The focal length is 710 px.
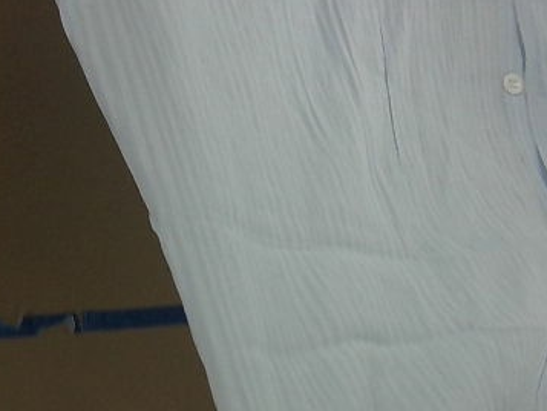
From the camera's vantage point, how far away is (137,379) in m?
0.331

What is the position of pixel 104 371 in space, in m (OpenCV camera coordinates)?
(-0.079, 0.078, 0.329)

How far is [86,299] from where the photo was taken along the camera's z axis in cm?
33.5

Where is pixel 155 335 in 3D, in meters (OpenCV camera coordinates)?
(-0.056, 0.062, 0.336)

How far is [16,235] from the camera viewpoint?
1.093 feet

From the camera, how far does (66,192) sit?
0.339 metres

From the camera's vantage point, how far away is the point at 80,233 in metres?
0.339

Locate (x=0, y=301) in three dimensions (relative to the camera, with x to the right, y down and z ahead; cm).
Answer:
(-12.7, 4.4, 32.6)

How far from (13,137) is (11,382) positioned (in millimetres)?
115

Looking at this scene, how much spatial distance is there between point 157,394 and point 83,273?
0.222ft

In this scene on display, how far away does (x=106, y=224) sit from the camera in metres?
0.341

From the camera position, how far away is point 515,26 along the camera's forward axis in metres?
0.385

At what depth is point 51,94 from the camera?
0.343 metres

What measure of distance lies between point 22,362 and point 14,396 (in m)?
0.016

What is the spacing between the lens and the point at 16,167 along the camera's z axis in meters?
0.336
